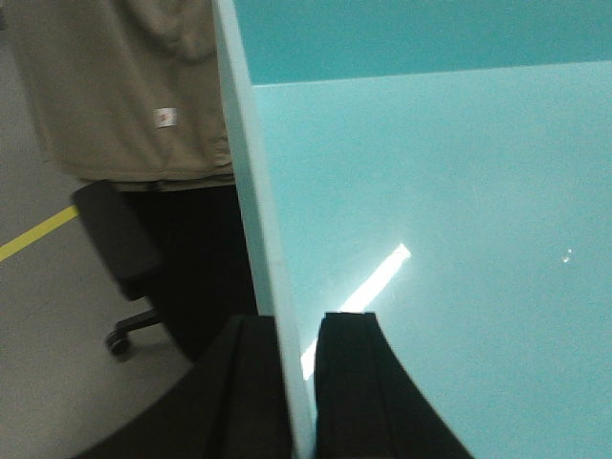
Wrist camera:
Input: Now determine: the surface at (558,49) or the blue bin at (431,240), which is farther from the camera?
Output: Probably the surface at (558,49).
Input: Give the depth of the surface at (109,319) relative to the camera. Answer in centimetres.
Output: About 147 cm.
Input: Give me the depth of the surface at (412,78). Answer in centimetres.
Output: 25 cm from the camera.
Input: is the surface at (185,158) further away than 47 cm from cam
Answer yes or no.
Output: yes
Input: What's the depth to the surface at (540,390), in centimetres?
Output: The depth is 20 cm.
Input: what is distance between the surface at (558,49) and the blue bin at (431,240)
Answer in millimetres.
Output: Looks like 140 mm.
